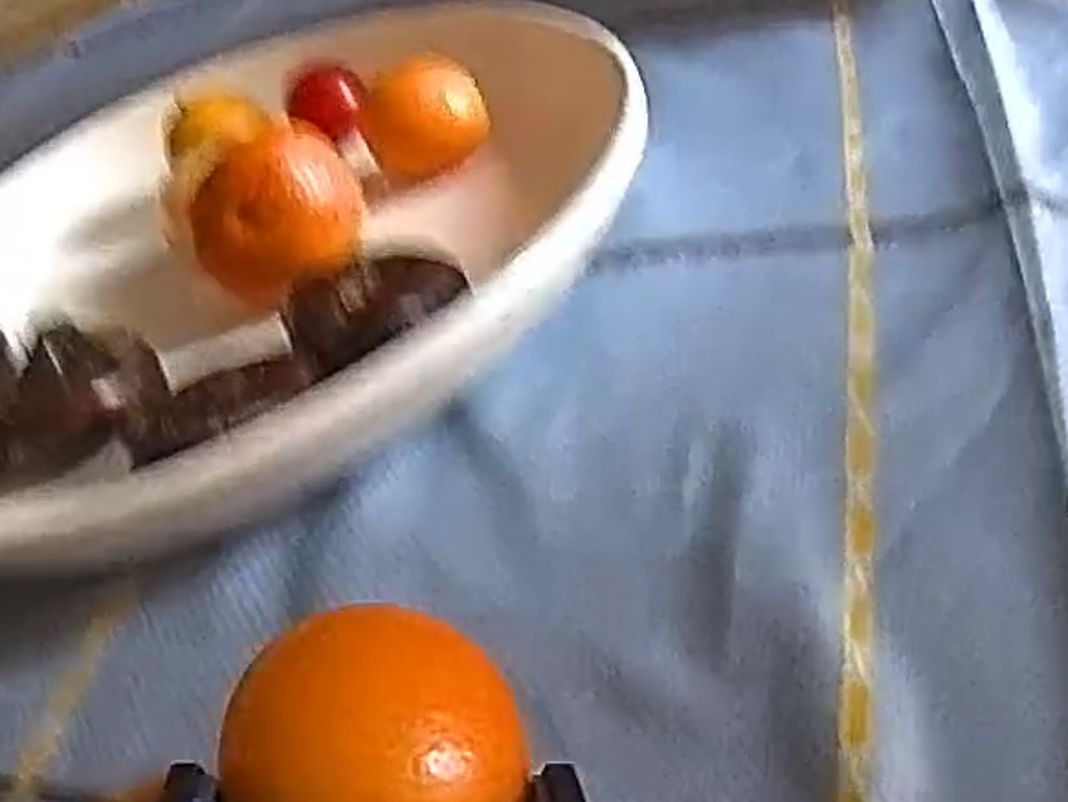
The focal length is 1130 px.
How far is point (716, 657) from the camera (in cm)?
18.1
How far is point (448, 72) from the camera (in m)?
0.31
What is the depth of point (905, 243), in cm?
23.8
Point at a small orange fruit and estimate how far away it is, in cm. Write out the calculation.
Location: (424, 120)
Edges: (367, 144), (480, 87)
Size in the image = sqrt((480 - 367)**2 + (144 - 87)**2) = 127 px
Real size ~ 3.7 cm
Distance = focal length * real size / size in the image = 1130 * 3.7 / 127 = 32.9 cm
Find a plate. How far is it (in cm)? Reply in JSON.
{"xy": [57, 235], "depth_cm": 39.1}
